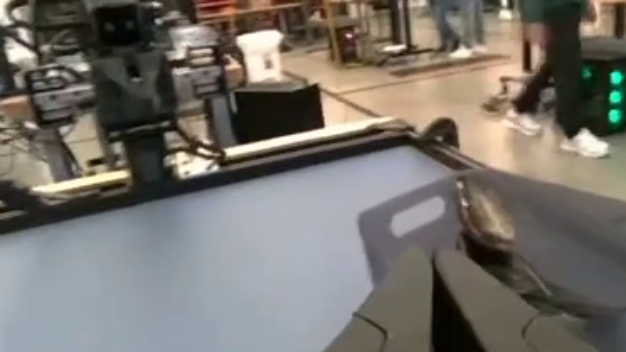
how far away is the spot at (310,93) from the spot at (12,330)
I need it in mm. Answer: The actual distance between the spot at (12,330) and the spot at (310,93) is close to 2464 millimetres.
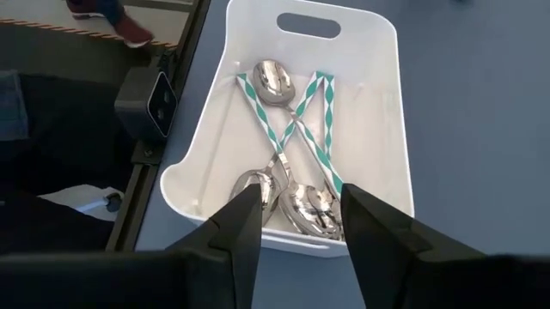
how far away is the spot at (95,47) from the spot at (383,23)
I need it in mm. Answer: The actual distance between the spot at (383,23) and the spot at (95,47) is close to 1429 millimetres.
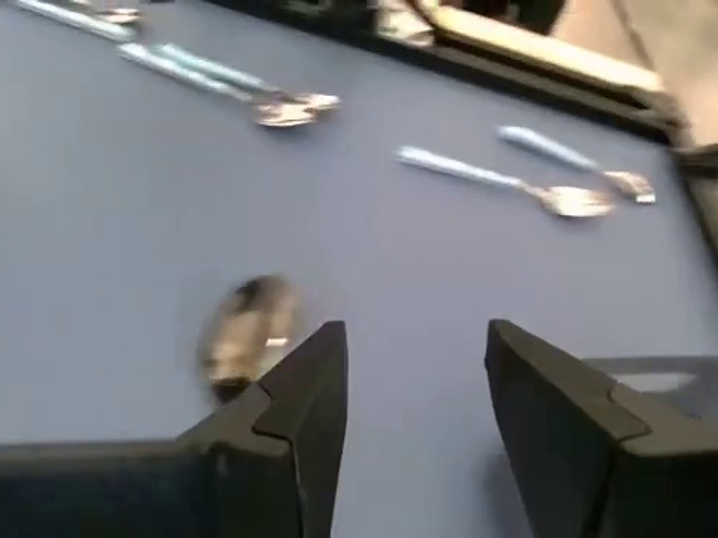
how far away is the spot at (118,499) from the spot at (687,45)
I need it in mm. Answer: The actual distance between the spot at (687,45) and the spot at (118,499) is close to 4180 millimetres.
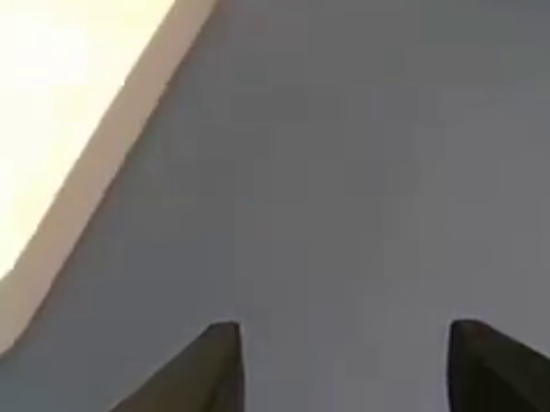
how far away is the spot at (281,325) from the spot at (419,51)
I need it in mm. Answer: The actual distance between the spot at (419,51) and the spot at (281,325) is close to 130 millimetres.
